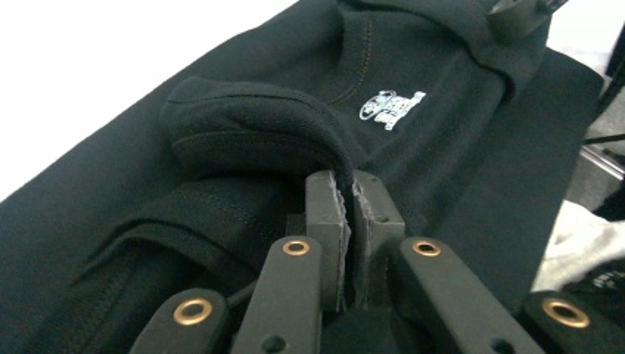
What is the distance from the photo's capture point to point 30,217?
5.26 inches

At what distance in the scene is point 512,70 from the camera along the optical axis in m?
0.17

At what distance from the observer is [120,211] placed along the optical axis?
0.458ft

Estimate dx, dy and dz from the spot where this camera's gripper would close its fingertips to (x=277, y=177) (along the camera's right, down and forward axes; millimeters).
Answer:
(-24, -7, 15)

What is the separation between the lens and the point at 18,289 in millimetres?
124

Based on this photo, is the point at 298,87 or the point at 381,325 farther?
the point at 298,87

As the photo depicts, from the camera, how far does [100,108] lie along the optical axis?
172mm

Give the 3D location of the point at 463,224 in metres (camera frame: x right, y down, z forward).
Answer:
(0.082, 0.026, 0.173)

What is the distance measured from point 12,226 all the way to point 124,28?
134 mm

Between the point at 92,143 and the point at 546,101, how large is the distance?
0.29m

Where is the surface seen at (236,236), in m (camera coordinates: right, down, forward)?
(-0.024, 0.019, 0.100)

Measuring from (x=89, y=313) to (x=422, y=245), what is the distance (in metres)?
0.12

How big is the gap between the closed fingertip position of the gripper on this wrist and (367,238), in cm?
3.5

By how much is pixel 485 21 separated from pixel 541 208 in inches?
4.38

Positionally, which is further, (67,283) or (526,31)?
(526,31)

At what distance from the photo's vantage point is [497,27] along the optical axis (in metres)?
0.16

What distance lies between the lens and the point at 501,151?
20.2 cm

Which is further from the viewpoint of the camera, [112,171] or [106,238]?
[112,171]

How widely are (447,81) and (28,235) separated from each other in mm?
203

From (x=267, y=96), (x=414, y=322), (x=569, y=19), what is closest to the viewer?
(x=414, y=322)

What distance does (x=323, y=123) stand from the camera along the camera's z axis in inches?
4.25

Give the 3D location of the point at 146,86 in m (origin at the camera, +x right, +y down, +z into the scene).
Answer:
(-0.096, -0.052, 0.184)

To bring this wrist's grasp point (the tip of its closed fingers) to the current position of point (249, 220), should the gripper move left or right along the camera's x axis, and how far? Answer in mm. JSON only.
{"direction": "left", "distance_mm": 30}

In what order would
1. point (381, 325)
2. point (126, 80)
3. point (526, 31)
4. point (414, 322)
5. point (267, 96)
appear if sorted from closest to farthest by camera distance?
point (414, 322), point (267, 96), point (381, 325), point (526, 31), point (126, 80)

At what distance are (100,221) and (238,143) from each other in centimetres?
7.4

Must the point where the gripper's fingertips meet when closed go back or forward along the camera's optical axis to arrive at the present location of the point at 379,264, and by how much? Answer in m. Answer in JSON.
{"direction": "back", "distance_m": 0.033}

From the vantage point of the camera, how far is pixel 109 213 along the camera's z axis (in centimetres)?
13.9
